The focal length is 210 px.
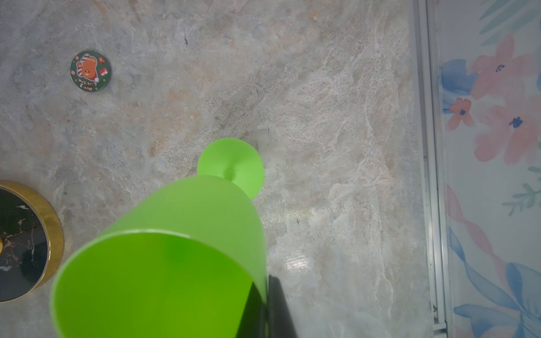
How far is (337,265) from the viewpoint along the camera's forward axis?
323 millimetres

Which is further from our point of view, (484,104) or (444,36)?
(444,36)

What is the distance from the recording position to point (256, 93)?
0.293 metres

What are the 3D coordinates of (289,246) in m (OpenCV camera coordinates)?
(0.028, 0.109, 0.315)

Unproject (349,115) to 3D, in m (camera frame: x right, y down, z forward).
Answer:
(0.112, -0.072, 0.304)

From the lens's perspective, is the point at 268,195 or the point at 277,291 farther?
the point at 268,195

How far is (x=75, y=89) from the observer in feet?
0.906

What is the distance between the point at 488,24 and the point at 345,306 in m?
0.414

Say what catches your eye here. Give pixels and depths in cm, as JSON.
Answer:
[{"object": "round badge", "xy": [90, 70], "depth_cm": 26.8}]

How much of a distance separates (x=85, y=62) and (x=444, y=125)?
0.543 m

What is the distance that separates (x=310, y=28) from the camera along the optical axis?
0.952 ft

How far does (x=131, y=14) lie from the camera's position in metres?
0.273

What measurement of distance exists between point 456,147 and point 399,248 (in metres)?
0.179

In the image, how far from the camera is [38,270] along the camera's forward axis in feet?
0.902

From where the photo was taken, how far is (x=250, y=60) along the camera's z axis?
0.945 ft

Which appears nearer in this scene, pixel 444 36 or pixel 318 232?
pixel 318 232

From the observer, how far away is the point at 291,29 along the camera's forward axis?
0.288 m

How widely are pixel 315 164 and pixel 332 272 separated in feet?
0.517
